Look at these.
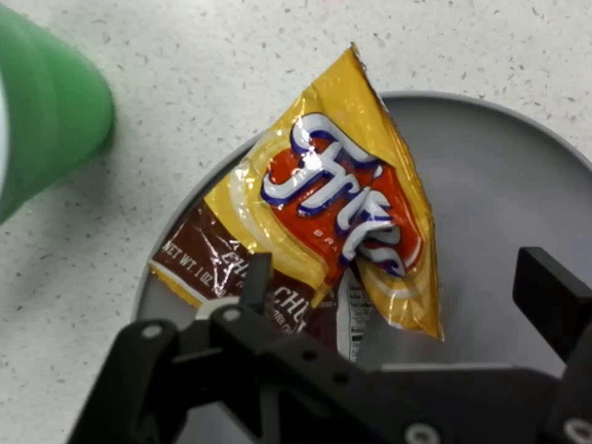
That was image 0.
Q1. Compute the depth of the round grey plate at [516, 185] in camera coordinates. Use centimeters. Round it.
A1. 22

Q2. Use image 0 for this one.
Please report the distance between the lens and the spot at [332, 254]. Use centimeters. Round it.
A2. 19

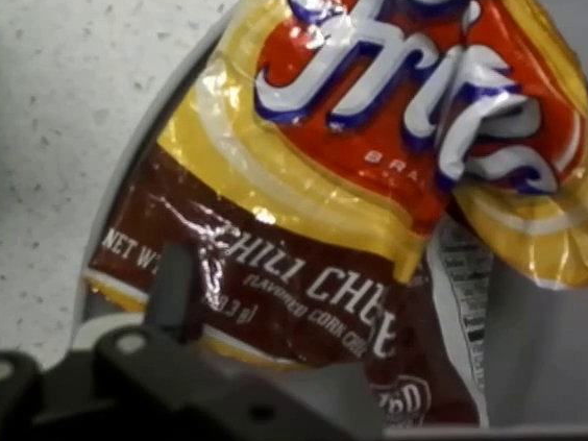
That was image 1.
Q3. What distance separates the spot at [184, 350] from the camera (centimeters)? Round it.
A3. 11

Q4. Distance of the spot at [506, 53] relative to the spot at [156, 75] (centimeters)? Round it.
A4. 9

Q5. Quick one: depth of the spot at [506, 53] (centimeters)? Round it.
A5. 15

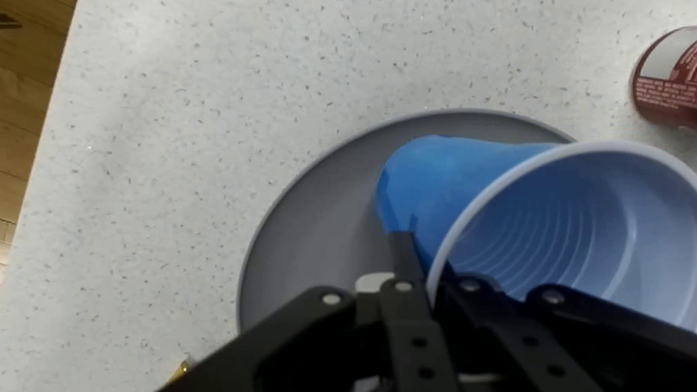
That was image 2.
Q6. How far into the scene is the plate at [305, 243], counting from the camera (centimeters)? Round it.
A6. 31

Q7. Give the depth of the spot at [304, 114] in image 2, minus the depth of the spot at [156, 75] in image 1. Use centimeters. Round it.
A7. 9

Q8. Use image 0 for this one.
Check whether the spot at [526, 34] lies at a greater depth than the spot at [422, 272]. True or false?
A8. True

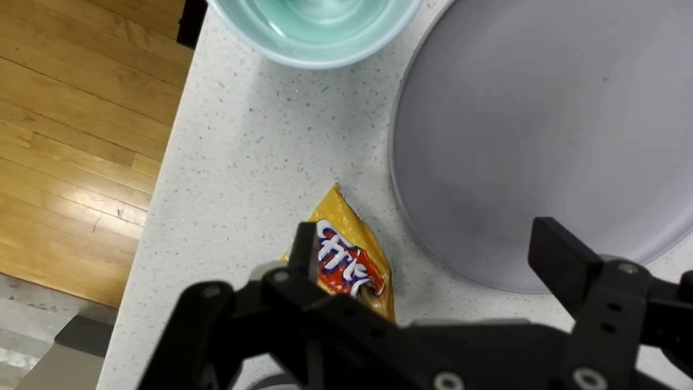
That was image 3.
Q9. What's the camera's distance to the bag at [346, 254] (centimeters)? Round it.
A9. 30

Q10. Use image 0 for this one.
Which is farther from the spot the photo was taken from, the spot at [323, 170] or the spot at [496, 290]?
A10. spot at [496, 290]

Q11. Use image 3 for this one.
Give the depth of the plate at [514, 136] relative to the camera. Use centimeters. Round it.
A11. 29

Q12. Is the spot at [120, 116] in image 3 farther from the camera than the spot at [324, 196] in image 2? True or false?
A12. True

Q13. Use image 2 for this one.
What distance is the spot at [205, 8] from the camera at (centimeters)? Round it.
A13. 27

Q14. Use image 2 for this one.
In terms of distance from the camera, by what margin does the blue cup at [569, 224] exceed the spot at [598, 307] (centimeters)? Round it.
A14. 8

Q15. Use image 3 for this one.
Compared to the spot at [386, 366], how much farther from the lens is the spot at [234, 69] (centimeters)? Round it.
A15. 20

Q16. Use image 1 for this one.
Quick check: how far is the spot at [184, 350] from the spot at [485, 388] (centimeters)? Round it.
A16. 14

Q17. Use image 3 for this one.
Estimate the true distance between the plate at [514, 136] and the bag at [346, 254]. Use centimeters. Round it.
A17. 15

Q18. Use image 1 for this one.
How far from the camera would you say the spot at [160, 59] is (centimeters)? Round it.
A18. 20

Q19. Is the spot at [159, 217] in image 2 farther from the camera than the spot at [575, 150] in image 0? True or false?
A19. True

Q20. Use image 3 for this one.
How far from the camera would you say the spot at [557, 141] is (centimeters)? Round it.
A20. 30

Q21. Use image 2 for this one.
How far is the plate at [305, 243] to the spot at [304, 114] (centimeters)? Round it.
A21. 8

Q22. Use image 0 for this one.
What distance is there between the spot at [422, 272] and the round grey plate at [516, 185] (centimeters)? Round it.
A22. 9

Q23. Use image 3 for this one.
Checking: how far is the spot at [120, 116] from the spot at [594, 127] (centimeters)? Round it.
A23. 120

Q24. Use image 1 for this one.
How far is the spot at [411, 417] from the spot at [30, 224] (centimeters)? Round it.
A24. 11

